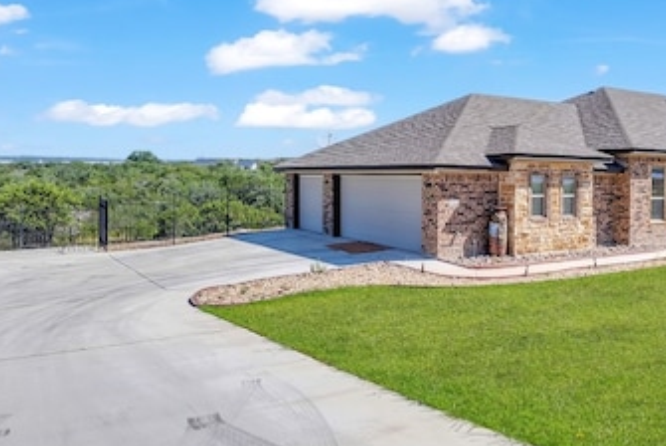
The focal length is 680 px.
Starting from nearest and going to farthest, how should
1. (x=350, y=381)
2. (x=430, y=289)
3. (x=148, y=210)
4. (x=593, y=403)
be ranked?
1. (x=593, y=403)
2. (x=350, y=381)
3. (x=430, y=289)
4. (x=148, y=210)

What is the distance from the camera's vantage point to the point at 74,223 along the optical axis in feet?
110

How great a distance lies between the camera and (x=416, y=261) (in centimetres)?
1876

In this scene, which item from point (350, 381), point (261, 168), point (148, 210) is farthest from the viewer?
point (261, 168)

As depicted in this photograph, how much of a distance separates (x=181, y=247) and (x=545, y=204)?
1223cm

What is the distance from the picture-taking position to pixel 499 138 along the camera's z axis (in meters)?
20.1

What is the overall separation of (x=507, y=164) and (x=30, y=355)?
13.1 meters

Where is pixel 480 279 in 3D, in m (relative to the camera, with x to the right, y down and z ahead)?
(3.58, 1.37, 16.33)

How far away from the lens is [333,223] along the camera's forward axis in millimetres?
25163

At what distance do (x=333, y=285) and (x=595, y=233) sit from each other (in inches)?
424

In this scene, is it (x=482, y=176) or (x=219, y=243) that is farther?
(x=219, y=243)

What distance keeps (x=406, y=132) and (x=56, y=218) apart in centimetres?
1886

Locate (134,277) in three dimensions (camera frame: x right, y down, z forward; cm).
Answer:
(-499, 137, 1839)

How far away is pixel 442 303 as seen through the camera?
43.8 feet

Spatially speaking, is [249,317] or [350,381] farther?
[249,317]

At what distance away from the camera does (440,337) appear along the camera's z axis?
35.3ft

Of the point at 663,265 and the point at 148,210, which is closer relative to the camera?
the point at 663,265

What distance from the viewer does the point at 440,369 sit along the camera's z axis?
9016 mm

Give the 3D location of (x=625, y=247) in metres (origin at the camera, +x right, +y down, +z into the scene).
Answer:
(9.55, 0.83, 21.40)

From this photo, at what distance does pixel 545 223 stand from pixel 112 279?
12079 mm

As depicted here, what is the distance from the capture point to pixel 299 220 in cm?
2817

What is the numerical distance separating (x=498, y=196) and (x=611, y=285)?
231 inches

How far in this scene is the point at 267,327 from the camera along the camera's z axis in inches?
479
